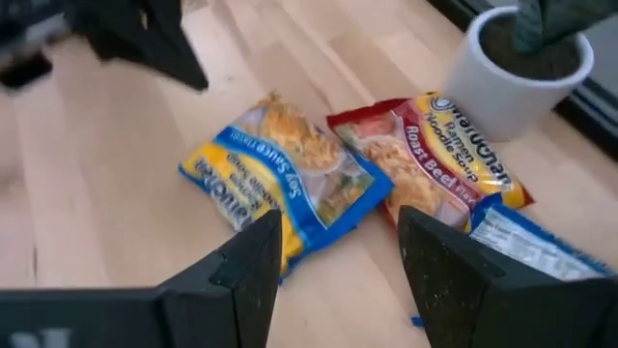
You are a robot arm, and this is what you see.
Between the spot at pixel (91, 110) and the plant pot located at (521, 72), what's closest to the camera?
plant pot located at (521, 72)
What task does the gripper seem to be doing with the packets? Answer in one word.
Grasping
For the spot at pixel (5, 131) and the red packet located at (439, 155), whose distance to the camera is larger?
spot at pixel (5, 131)
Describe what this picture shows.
A dark gripper is over a light wooden surface with some colourful snack packets on it, next to a white plant pot.
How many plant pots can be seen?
There is one plant pot.
